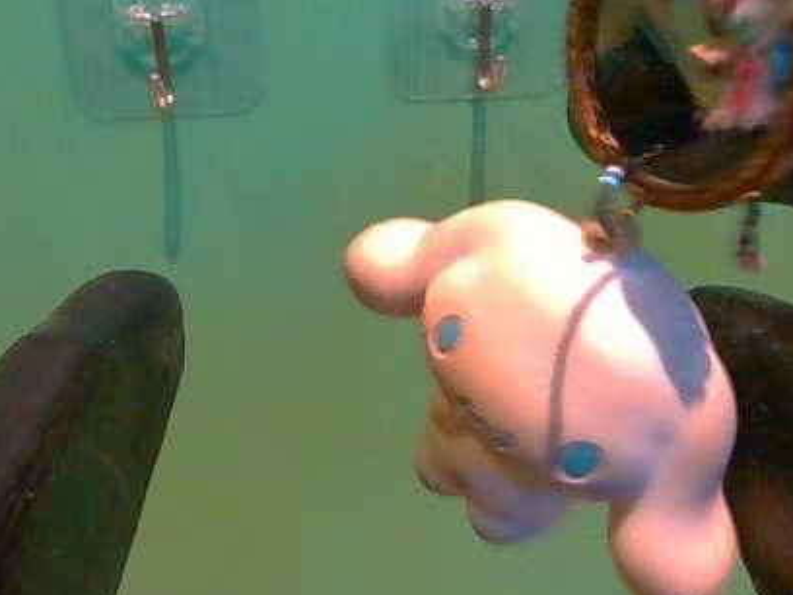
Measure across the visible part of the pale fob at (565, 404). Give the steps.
True size ≈ 4.7 cm
Edges: (493, 202), (633, 592)
Size in the image = sqrt((633 - 493)^2 + (592 - 202)^2) = 414 px
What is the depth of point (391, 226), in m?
0.104
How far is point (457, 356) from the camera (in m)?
0.087
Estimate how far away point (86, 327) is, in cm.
7.9
